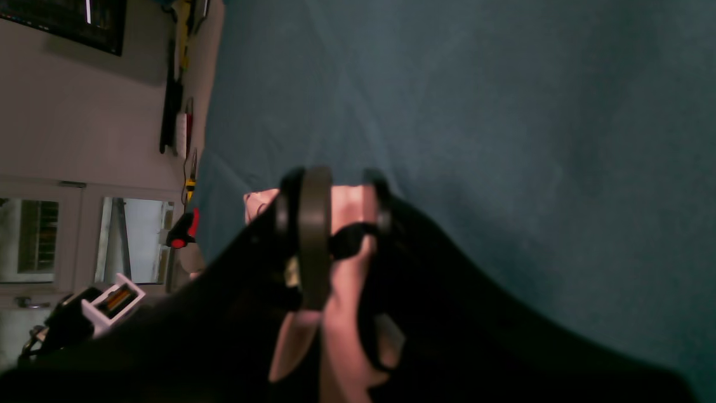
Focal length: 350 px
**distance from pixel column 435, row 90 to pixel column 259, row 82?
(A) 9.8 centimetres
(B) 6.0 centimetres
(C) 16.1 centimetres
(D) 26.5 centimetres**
D

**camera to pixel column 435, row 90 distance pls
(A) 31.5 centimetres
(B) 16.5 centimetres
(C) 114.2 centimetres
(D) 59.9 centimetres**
B

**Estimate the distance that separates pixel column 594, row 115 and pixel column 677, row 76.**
2.1 centimetres

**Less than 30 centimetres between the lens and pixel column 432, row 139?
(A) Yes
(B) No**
A

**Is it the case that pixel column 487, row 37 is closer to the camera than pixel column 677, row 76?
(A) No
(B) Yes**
A

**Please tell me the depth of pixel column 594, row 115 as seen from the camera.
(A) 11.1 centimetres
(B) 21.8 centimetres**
A

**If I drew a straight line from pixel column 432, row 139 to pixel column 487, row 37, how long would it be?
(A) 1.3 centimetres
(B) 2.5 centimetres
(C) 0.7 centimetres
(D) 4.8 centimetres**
D

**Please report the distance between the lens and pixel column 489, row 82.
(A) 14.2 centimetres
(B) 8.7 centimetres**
A

